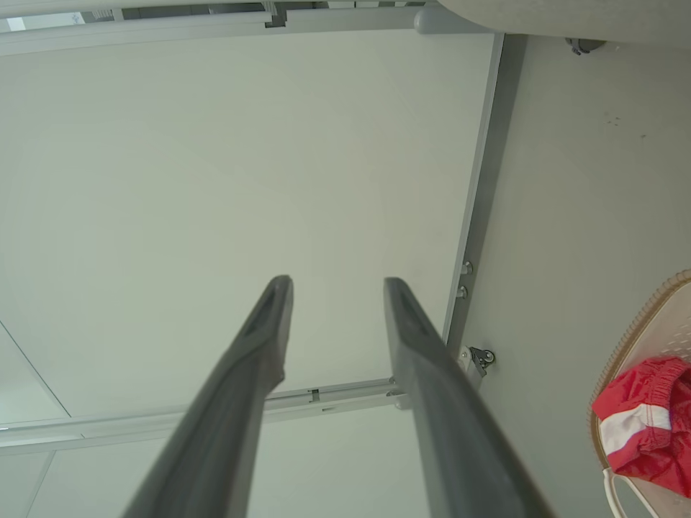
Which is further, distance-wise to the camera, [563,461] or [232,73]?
[563,461]

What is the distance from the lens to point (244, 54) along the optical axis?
621 mm

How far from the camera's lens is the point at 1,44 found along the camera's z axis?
1.771 feet

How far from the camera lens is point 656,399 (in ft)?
1.18

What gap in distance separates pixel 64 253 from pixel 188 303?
293 millimetres

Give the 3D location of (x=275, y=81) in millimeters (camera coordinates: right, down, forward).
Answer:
(-132, -333, 652)

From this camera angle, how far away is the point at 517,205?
0.79 m

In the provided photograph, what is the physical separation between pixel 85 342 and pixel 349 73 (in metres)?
0.93

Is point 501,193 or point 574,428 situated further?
point 501,193

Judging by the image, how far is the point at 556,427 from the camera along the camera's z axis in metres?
0.75

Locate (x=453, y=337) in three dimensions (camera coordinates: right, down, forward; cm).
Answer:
(34.8, 25.7, 117.0)

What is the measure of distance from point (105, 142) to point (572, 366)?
994mm

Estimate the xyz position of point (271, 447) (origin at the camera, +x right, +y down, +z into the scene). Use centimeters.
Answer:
(-19.7, 50.4, 93.0)

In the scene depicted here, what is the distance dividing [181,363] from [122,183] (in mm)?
536

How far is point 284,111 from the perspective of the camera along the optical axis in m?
0.68

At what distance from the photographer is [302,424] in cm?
98.9

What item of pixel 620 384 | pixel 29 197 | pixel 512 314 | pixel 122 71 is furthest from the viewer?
pixel 512 314

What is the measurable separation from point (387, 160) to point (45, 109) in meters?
0.67

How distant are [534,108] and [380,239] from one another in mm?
413

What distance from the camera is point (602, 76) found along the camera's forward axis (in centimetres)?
54.6

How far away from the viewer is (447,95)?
28.25 inches

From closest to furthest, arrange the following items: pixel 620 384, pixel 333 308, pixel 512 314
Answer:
pixel 620 384 → pixel 512 314 → pixel 333 308

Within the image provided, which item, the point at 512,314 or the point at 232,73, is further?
the point at 512,314
